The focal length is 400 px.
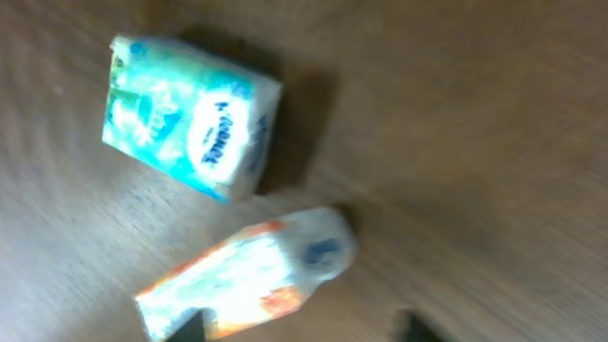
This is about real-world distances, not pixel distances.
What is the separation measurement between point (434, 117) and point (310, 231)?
6.1 cm

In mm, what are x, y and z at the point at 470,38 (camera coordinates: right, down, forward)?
(58, -46, 138)

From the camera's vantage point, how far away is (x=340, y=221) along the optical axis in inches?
6.42

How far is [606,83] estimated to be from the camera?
0.403ft

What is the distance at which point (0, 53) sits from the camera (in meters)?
0.251

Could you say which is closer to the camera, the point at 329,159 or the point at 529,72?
the point at 529,72

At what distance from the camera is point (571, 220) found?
131mm

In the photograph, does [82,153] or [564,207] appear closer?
[564,207]

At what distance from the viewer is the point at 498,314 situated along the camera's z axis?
0.144 meters

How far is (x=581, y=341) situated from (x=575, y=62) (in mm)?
94

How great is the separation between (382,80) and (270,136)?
0.054 metres

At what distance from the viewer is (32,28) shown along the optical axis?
0.770 feet

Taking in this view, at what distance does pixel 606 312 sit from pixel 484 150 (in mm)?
66

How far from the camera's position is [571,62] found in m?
0.126

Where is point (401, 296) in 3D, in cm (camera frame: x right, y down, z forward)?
(3.9, 5.1, 15.9)

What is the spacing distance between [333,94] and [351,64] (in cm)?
1.4

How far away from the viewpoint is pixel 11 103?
25.3 centimetres

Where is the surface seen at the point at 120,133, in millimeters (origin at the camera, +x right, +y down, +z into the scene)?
(-80, -16, 172)

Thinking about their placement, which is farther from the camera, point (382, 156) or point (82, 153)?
point (82, 153)

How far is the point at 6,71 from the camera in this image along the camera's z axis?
0.251m

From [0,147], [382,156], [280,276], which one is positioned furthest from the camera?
[0,147]

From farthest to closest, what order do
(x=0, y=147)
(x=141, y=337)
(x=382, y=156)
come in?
(x=0, y=147) → (x=141, y=337) → (x=382, y=156)

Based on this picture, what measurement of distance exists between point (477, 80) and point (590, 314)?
88 mm
